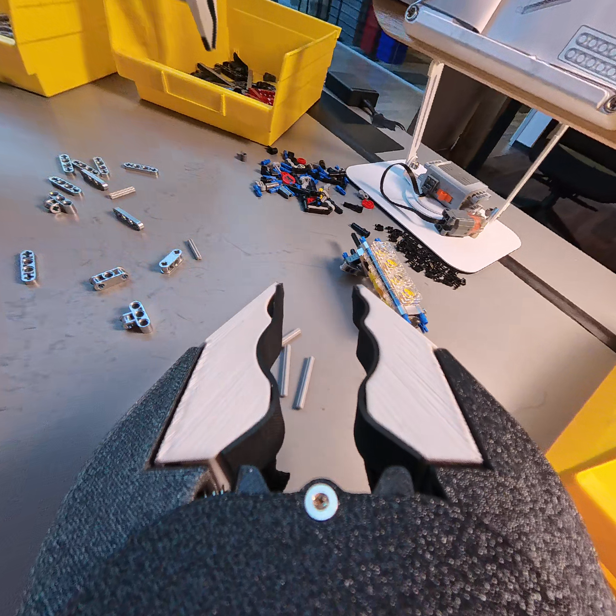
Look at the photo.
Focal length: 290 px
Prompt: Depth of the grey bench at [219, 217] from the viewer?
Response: The grey bench at [219, 217] sits about 0.291 m away.

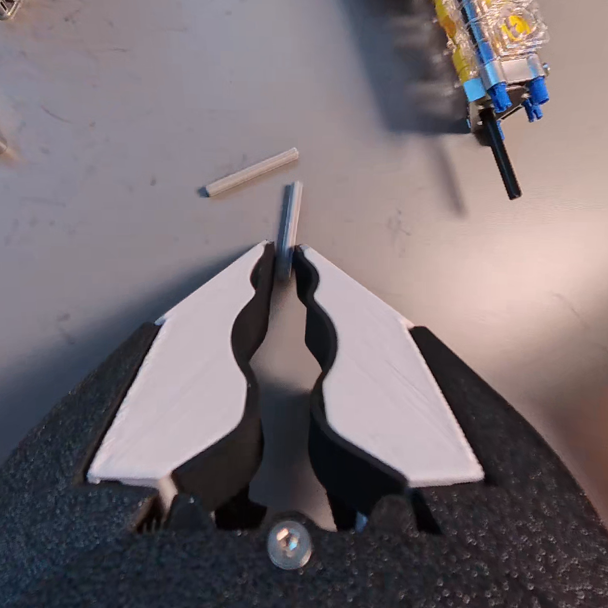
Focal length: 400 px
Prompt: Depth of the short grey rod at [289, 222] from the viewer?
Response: The short grey rod at [289, 222] sits about 0.152 m away.

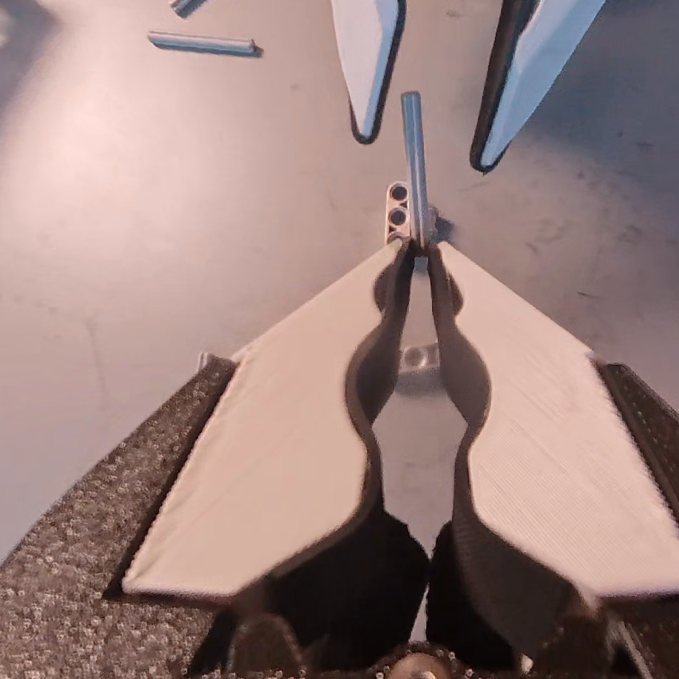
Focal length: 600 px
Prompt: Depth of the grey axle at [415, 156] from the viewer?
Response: The grey axle at [415, 156] sits about 0.136 m away.

